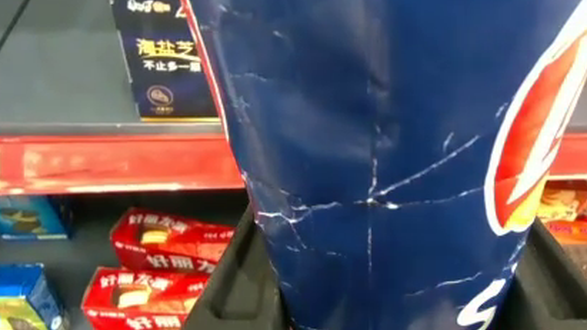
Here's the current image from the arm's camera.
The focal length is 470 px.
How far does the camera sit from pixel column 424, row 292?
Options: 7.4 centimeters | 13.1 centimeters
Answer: 7.4 centimeters
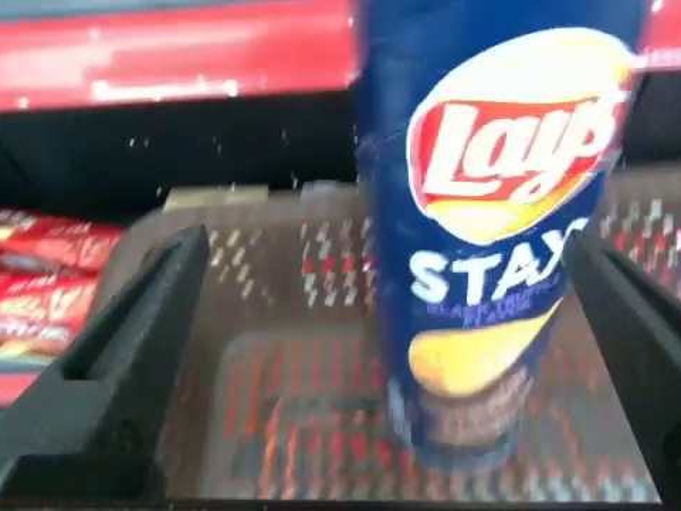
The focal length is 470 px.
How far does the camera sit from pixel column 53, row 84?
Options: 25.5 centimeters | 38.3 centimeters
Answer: 25.5 centimeters
